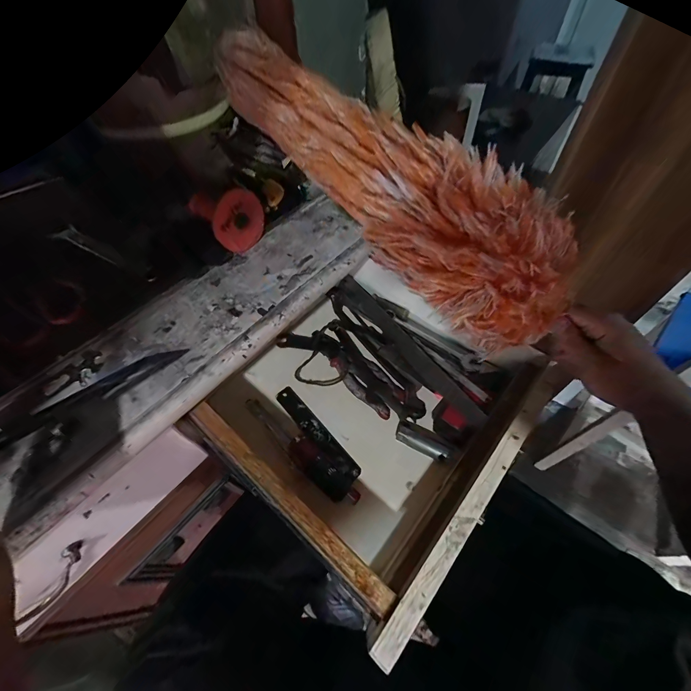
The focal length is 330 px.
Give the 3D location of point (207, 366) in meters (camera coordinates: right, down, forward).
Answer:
(-0.149, 0.023, 0.356)

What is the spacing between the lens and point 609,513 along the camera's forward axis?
0.948 meters

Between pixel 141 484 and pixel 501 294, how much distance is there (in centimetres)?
42.8

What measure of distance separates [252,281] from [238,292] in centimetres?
2.3

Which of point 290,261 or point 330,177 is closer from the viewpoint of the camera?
point 330,177

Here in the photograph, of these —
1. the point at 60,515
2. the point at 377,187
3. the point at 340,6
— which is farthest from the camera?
the point at 340,6

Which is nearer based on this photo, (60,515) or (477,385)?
(60,515)

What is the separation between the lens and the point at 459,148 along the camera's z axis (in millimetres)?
248

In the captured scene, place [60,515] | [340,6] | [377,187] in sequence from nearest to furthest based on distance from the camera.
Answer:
1. [377,187]
2. [60,515]
3. [340,6]

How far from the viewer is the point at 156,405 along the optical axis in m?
0.335

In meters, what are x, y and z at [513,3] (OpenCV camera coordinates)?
(0.137, -0.281, 0.270)

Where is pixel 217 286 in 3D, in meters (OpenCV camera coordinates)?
(-0.163, -0.076, 0.419)

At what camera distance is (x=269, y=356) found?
1.665 ft

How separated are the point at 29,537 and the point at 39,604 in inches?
5.24

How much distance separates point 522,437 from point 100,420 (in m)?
0.422

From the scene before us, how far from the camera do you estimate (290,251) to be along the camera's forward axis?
1.467 ft

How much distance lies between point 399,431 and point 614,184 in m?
0.327

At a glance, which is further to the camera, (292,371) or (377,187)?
(292,371)

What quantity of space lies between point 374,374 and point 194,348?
0.241m

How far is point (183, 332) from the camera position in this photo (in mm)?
380

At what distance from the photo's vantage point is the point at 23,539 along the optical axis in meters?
0.277

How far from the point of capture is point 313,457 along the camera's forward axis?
1.334 ft

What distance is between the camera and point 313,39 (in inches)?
17.18
